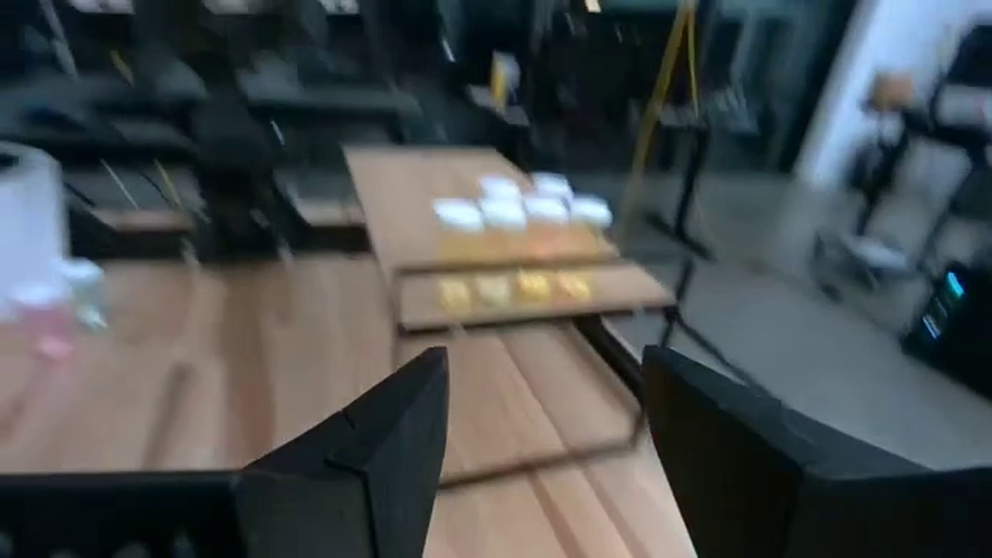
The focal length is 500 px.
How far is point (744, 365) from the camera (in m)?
2.073
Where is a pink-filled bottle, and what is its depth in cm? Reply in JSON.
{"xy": [39, 299], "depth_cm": 49.3}
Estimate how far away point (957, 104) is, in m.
2.398
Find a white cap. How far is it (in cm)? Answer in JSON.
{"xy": [591, 208], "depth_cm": 32.3}
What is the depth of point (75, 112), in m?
0.822
